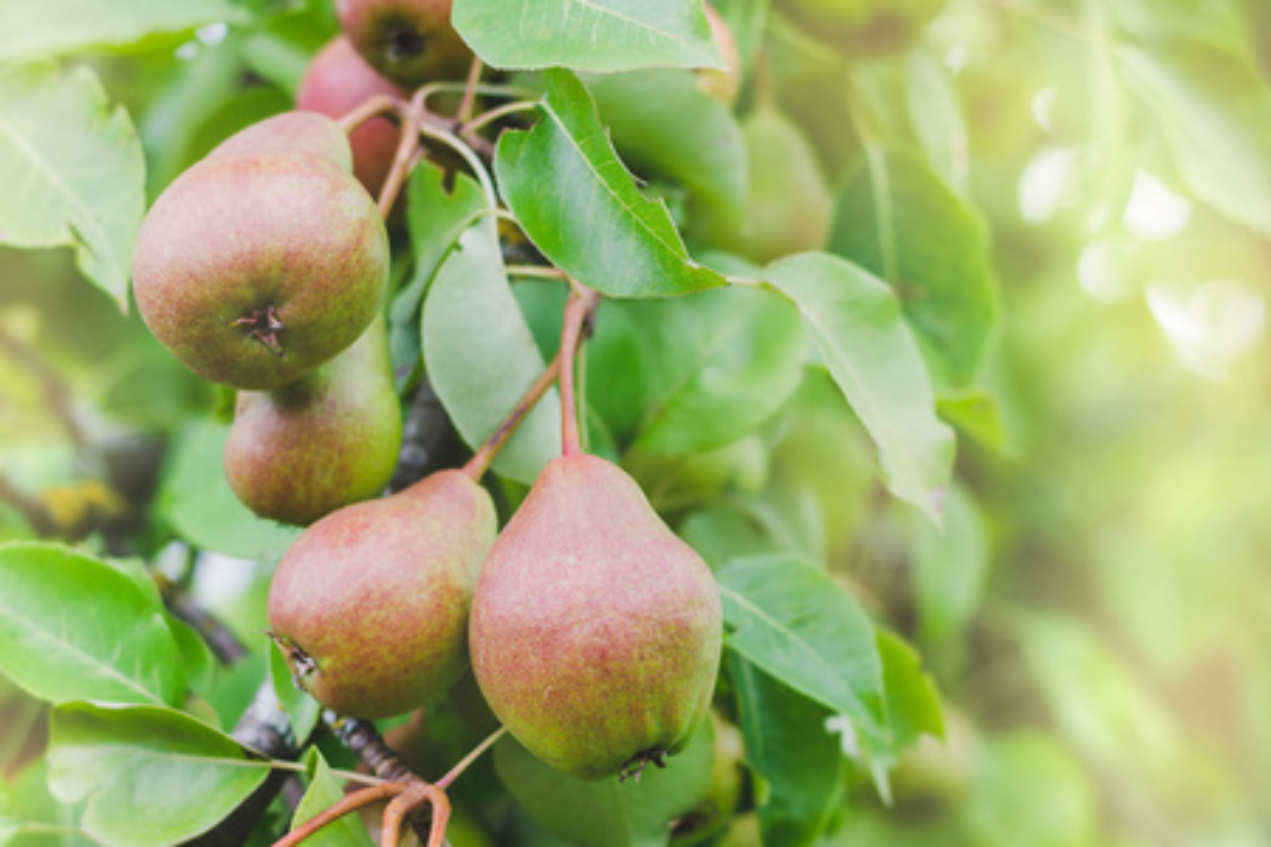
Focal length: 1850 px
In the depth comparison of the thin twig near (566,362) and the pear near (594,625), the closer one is the pear.
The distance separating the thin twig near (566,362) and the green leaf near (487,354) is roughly 1 inch.
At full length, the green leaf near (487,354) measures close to 3 inches.
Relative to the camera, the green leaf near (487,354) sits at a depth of 20 inches.
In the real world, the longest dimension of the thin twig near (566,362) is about 2 inches.
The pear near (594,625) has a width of 2 inches.
